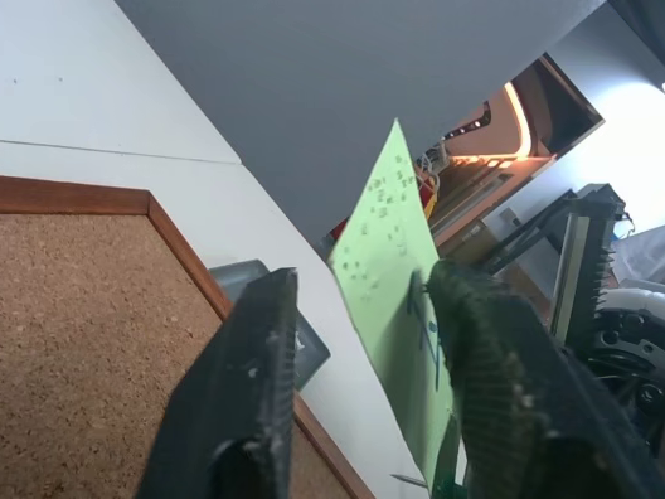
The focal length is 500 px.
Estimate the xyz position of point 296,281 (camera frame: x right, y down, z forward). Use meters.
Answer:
(-0.006, 0.006, 0.088)

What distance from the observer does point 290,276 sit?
3.37 inches

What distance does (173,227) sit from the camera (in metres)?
0.28

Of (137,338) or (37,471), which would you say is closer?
(37,471)

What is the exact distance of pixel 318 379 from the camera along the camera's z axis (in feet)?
1.10

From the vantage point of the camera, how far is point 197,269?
275mm

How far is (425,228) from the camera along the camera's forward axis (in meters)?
0.11

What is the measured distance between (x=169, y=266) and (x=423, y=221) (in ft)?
0.60

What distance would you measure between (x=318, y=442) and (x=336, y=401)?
0.08m

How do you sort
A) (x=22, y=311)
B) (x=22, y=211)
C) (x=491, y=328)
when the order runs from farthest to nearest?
(x=22, y=211) > (x=22, y=311) > (x=491, y=328)

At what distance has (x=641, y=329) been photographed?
144mm

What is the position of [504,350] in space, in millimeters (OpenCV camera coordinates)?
(24, 14, 68)

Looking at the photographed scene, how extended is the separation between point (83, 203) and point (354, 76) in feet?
2.35

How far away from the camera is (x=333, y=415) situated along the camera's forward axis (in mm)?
318

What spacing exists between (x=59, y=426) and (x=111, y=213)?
12.5 centimetres

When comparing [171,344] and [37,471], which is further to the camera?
[171,344]

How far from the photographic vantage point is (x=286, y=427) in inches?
2.50

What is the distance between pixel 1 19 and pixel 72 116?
0.09m

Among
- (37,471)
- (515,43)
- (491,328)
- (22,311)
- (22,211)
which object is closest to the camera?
(491,328)

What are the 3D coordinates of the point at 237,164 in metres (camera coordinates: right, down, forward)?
(-0.106, -0.095, 0.547)

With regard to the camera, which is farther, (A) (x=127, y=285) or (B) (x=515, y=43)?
(B) (x=515, y=43)

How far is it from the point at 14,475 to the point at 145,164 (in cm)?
26.7

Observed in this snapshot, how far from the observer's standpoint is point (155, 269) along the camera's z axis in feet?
0.80
